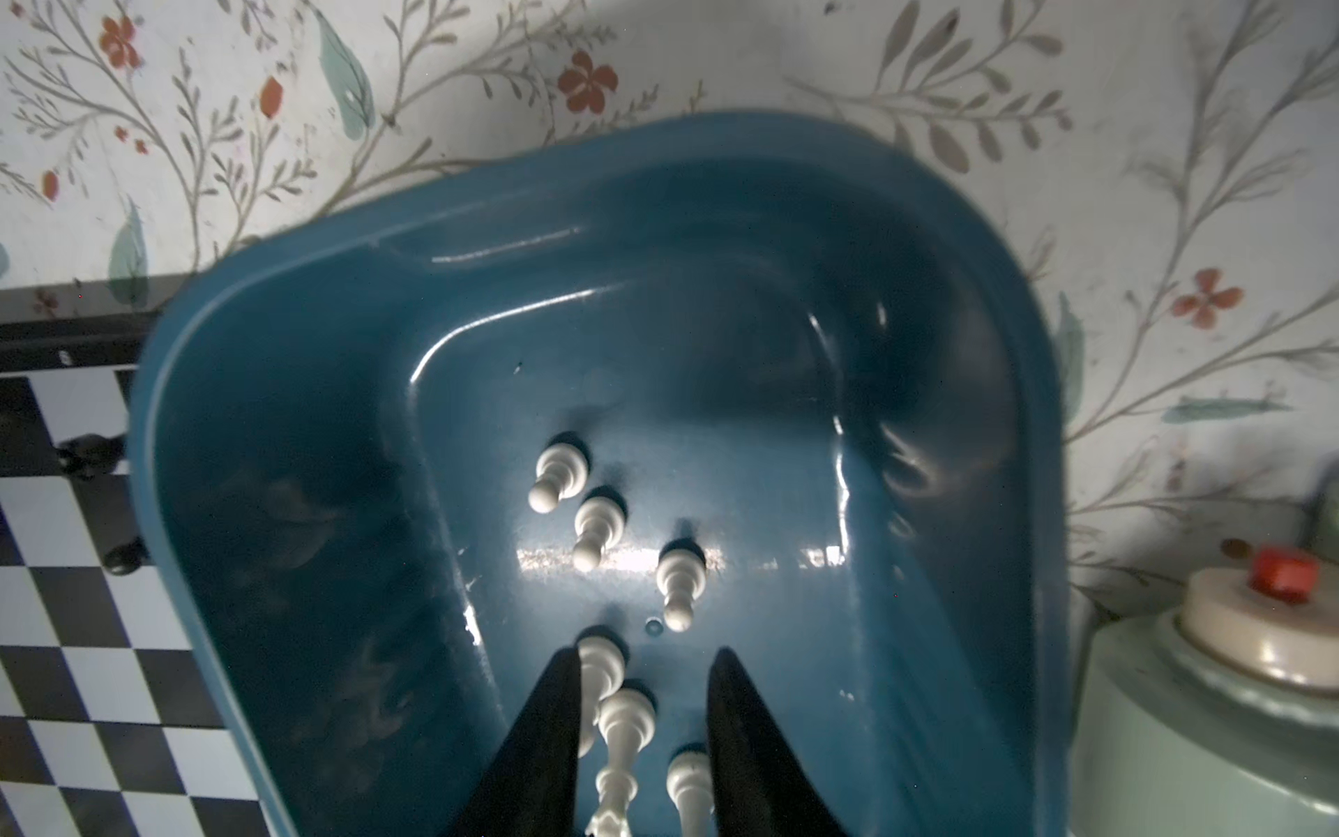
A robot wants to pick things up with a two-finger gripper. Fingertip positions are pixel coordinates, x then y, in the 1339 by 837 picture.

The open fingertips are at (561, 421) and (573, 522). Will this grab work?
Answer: No

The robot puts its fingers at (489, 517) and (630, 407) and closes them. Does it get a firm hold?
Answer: Yes

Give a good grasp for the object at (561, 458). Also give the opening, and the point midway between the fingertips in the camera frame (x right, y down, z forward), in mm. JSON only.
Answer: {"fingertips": [[524, 502], [601, 441]], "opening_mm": 31, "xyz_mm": [-25, 18, 142]}

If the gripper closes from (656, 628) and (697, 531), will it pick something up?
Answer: Yes

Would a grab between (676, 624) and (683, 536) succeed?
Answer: Yes

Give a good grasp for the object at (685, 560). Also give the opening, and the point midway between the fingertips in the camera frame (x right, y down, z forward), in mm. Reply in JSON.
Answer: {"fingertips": [[628, 565], [736, 589]], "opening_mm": 34, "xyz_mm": [11, 49, 145]}

